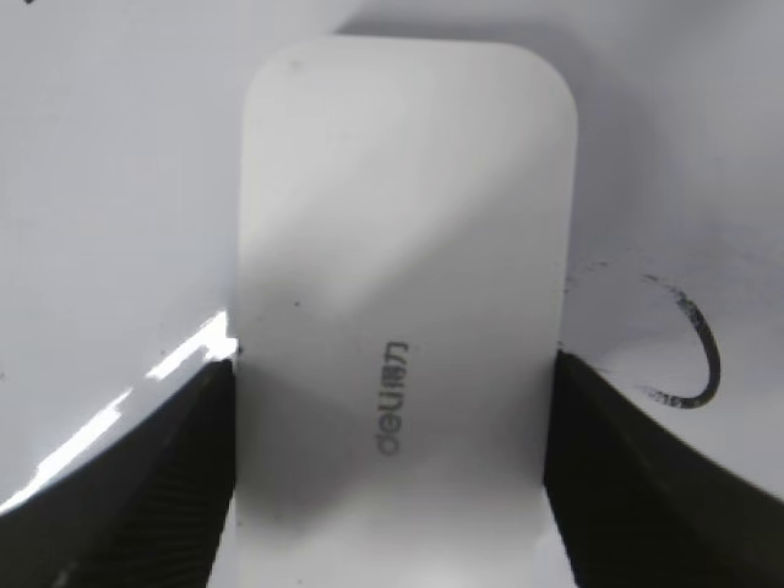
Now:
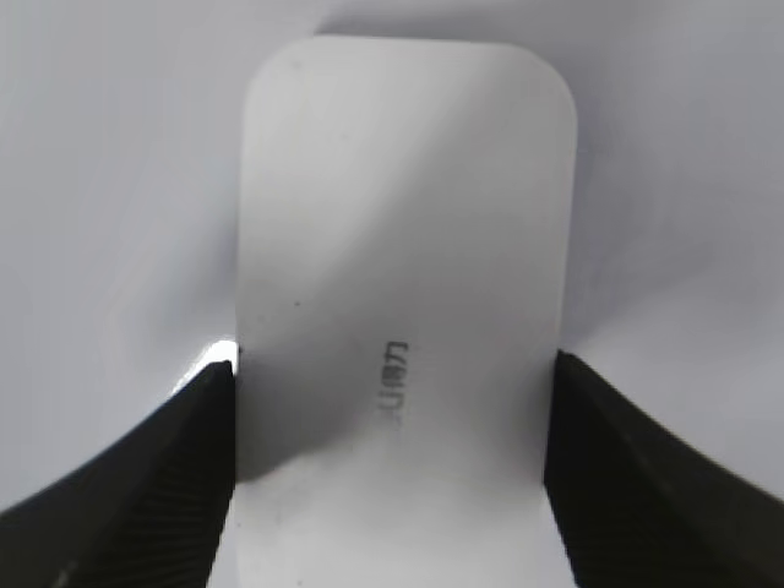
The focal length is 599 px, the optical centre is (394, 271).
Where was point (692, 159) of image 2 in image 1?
out of view
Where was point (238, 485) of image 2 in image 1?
moved
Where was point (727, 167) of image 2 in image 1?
out of view
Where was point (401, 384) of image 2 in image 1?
moved
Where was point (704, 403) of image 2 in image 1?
out of view
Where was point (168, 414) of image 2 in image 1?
on the gripper
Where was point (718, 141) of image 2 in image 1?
out of view
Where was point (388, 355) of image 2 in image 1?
moved
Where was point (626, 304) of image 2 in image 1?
out of view
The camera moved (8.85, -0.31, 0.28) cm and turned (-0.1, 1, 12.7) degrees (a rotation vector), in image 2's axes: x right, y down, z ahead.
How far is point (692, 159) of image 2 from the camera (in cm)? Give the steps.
Same point in image 1: out of view, so can't triangulate
Depth by eye ≈ 14.8 cm
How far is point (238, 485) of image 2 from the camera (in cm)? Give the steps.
Same point in image 1: it moved, so can't triangulate
Depth by eye ≈ 11.7 cm
